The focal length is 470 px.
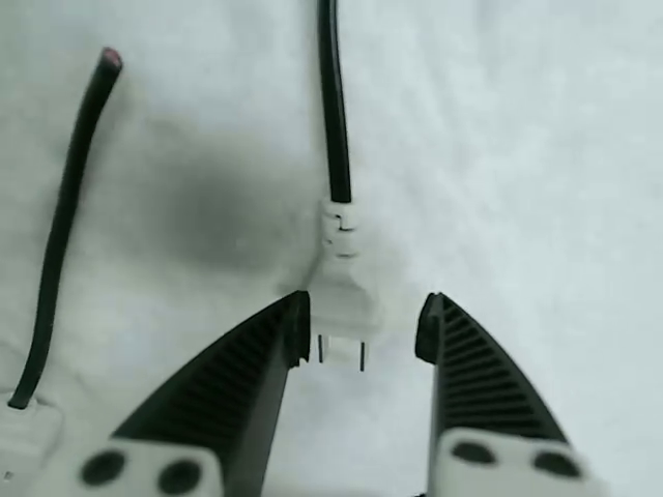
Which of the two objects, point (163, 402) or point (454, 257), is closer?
point (163, 402)

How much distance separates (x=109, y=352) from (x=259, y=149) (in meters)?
0.088

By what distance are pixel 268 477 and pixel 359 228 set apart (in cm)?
12.7

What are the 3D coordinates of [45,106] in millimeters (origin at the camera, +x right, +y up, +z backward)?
(-65, 31, -102)

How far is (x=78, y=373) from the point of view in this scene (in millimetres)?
154

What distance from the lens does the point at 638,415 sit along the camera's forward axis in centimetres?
16.0

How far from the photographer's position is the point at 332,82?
9.5 cm

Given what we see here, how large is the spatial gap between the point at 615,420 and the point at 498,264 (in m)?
0.086

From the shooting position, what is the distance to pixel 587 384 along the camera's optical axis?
5.95 inches

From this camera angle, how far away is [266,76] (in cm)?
9.6

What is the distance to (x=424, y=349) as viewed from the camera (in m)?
0.113

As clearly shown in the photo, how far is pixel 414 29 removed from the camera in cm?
9.0

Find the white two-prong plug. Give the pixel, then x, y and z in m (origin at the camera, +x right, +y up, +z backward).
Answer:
(340, 294), at (-0.001, -0.013, -0.129)

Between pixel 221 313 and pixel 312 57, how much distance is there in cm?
7.7

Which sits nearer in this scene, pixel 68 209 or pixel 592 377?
pixel 68 209

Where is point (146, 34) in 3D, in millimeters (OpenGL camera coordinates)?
(-39, 42, -92)

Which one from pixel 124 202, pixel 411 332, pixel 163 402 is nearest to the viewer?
pixel 163 402

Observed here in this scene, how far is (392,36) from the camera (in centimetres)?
9.1
